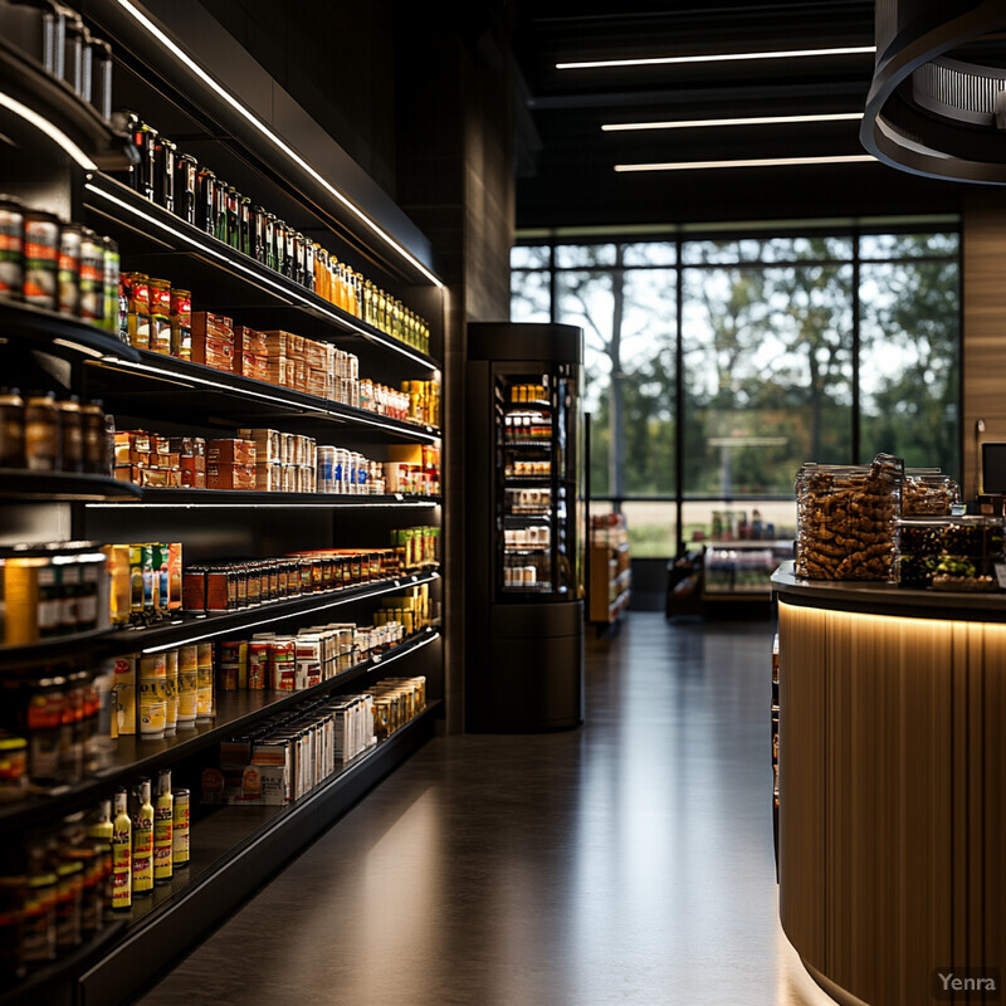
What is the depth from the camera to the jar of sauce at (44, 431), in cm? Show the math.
Opposite edges: (42, 394), (42, 470)
Physical span parallel to the image plane ≈ 17.1 cm
Apparent span = 470 - 394 = 76 px
Focal length ≈ 1200 px
Depth = focal length · physical span / apparent span = 1200 · 17.1 / 76 = 270.0 cm
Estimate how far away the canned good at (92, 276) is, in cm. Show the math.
Opposite edges: (92, 231), (90, 323)
Physical span parallel to the image plane ≈ 22.1 cm
Apparent span = √((92 - 90)² + (323 - 231)²) = 92 px
Depth = focal length · physical span / apparent span = 1200 · 22.1 / 92 = 288.3 cm
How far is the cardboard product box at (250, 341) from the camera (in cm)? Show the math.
Opposite edges: (234, 341), (266, 341)
Physical span parallel to the image plane ≈ 12.4 cm
Apparent span = 266 - 234 = 32 px
Depth = focal length · physical span / apparent span = 1200 · 12.4 / 32 = 465.0 cm
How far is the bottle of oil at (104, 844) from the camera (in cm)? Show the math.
Opposite edges: (104, 801), (104, 912)
Physical span parallel to the image plane ≈ 28.0 cm
Apparent span = 912 - 801 = 111 px
Depth = focal length · physical span / apparent span = 1200 · 28.0 / 111 = 302.7 cm
